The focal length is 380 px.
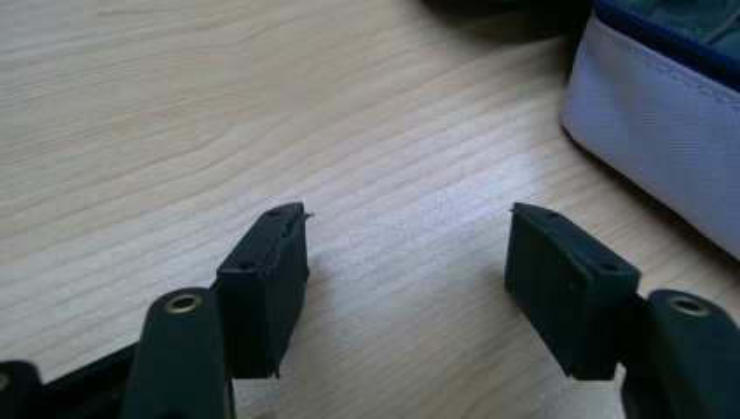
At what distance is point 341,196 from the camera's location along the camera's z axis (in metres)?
0.12

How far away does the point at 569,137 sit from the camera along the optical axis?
13.6cm

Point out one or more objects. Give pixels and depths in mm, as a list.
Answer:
- case (664, 166): 112 mm

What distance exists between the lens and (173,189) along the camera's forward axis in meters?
0.12

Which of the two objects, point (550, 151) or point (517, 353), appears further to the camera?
point (550, 151)

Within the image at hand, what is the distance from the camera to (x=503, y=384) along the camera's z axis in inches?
3.76

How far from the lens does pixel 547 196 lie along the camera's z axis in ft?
0.41

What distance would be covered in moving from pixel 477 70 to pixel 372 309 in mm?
106

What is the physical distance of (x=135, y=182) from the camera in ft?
0.41

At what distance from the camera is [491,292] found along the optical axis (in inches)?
4.23

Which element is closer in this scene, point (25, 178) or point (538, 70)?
point (25, 178)

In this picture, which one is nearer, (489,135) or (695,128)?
(695,128)

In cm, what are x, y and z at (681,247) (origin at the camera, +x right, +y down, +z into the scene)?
(9.5, 1.1, 11.5)

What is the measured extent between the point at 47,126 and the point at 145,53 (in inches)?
1.85

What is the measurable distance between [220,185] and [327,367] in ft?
0.22

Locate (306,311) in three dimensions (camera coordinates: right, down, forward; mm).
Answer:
(-18, 28, 104)

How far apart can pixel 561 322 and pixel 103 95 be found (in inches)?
6.71

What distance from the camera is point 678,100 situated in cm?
10.4
